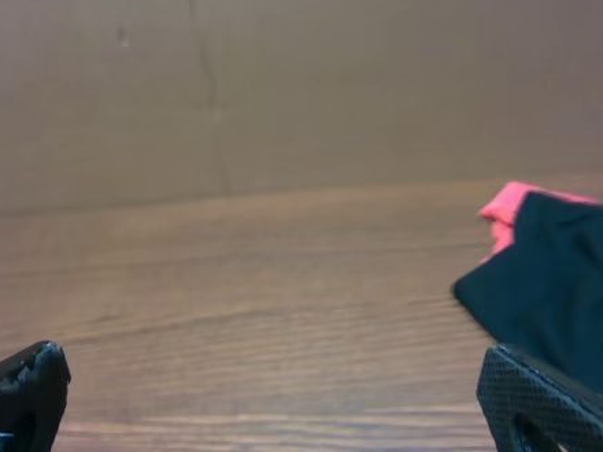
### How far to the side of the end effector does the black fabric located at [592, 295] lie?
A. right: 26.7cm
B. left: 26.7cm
A

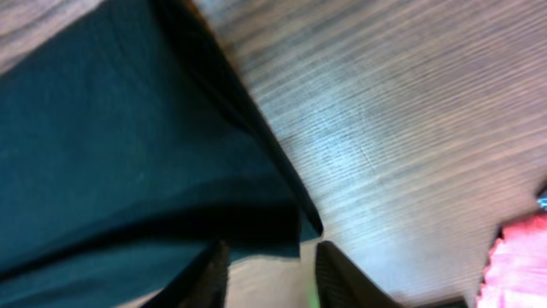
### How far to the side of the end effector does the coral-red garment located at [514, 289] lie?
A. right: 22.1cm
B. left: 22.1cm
A

